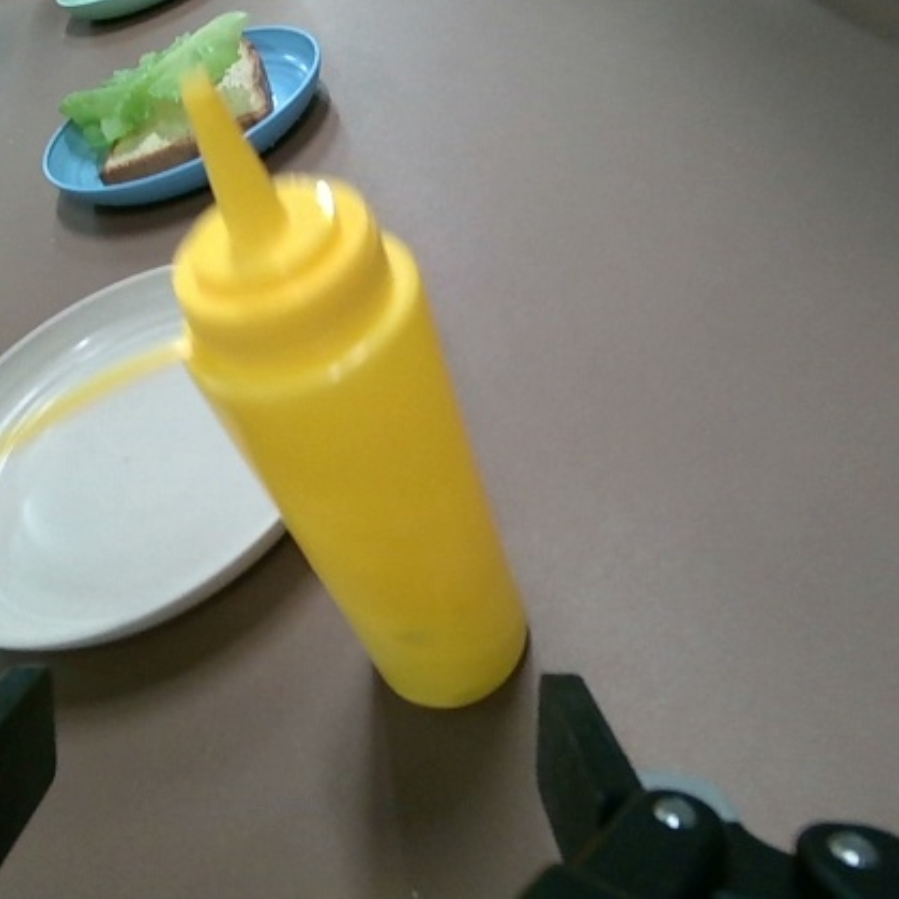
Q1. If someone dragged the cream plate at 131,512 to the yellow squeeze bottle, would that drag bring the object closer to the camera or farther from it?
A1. closer

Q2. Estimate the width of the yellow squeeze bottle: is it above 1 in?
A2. yep

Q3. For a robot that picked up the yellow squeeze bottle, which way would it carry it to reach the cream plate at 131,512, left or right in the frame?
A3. left

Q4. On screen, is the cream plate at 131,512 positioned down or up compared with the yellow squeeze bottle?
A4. down

